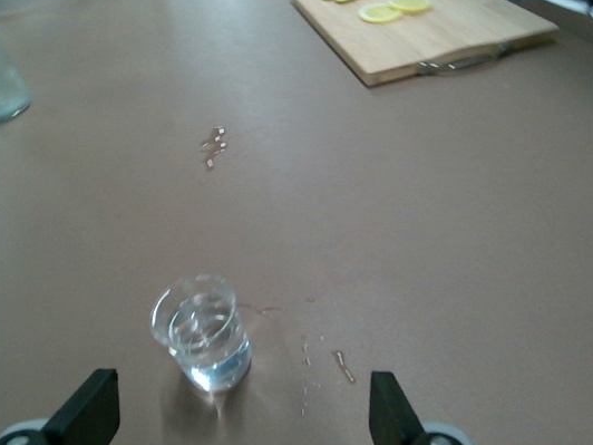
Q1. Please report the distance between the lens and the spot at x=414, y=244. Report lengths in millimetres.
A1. 328 millimetres.

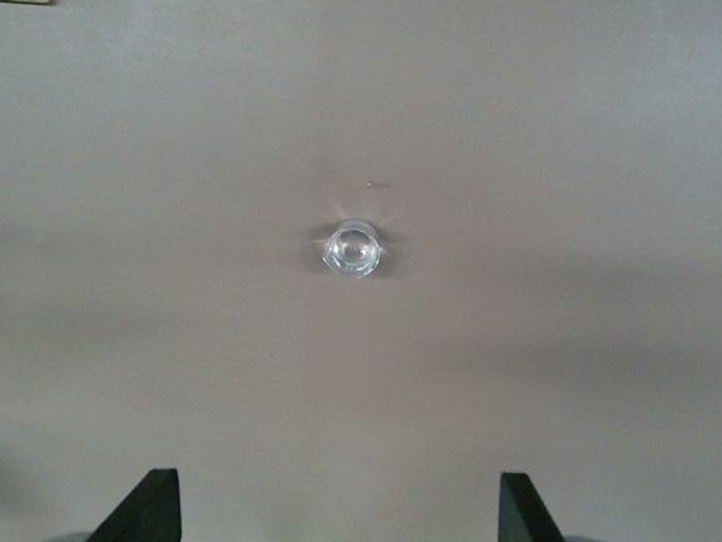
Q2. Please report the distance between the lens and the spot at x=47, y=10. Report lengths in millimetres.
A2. 510 millimetres.

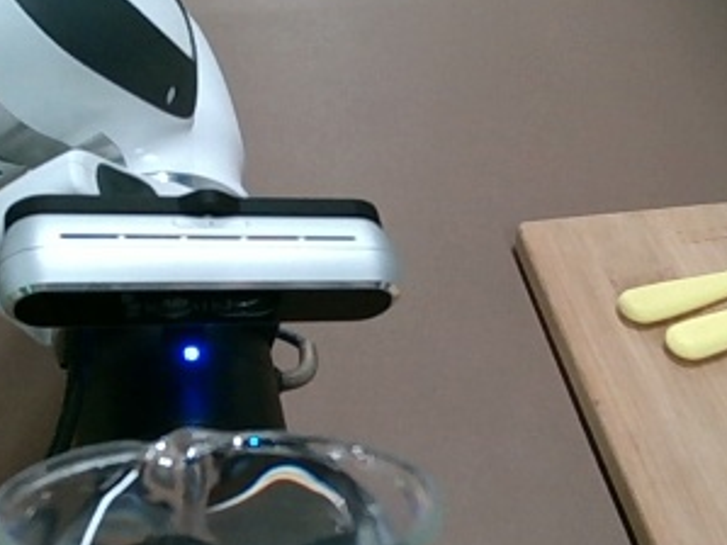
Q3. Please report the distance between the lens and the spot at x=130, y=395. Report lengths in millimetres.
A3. 242 millimetres.

